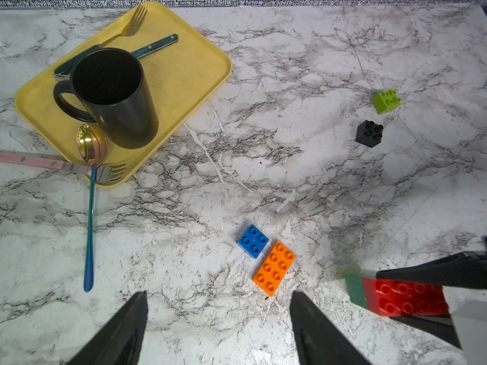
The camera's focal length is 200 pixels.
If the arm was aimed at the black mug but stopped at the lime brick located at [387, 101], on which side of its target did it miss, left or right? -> right
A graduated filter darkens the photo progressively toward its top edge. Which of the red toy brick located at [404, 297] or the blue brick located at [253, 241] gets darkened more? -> the blue brick
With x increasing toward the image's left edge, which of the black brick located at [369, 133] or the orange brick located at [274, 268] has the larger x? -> the orange brick
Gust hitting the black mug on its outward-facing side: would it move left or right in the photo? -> right
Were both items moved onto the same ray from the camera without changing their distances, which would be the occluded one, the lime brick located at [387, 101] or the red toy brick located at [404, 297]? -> the lime brick
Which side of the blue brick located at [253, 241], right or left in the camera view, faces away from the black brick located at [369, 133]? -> left
